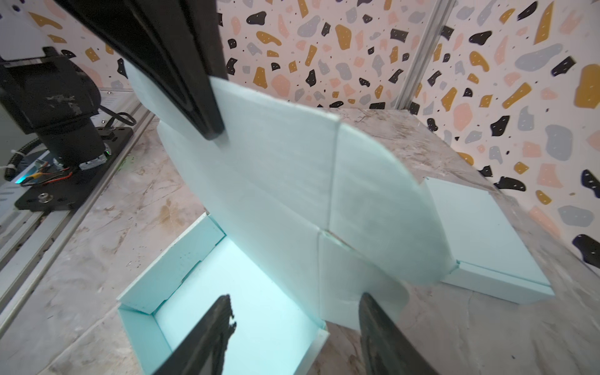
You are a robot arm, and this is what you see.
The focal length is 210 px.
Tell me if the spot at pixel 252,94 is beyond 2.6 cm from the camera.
yes
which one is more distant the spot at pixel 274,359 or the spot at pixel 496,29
spot at pixel 496,29
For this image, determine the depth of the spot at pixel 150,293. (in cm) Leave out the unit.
19.8
